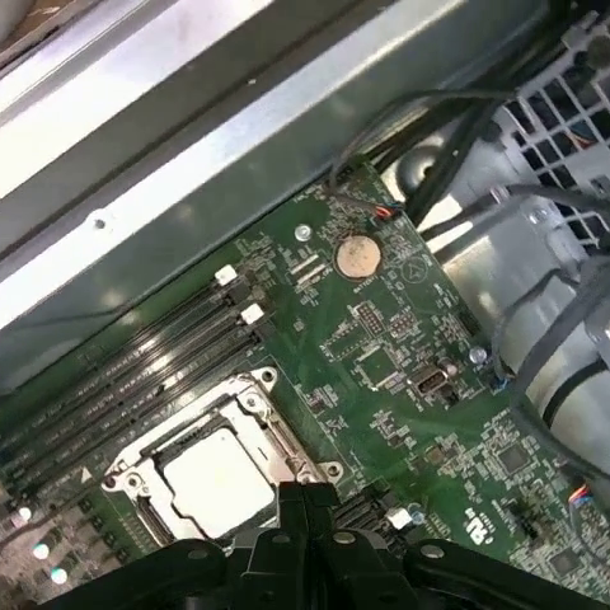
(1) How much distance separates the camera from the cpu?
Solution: 238 millimetres
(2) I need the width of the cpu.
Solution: 44 millimetres
